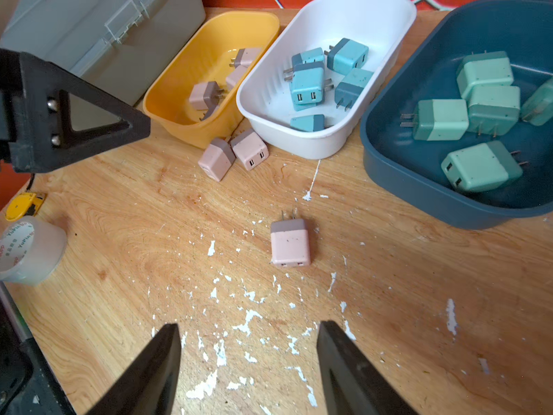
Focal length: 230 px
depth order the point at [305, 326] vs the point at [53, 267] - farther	point at [53, 267]
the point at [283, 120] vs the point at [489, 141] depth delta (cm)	10.1
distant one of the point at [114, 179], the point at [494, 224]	point at [114, 179]
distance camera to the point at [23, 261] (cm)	29.8
